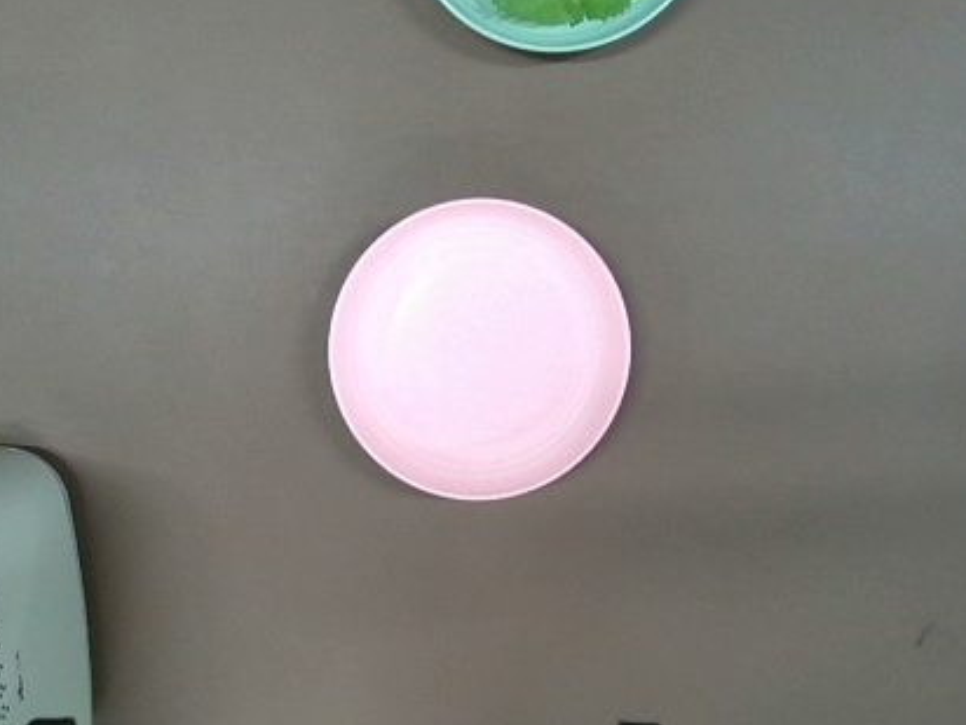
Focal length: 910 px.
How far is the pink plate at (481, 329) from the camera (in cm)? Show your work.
Physical size ≈ 20.0 cm
Edges: (329, 349), (629, 349)
Size in the image = 629 − 329 = 300 px
Depth = focal length × physical size ÷ size in the image = 910 × 20.0 ÷ 300 = 60.7 cm
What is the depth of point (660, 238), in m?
0.609
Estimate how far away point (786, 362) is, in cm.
61.6
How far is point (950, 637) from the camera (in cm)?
63.8
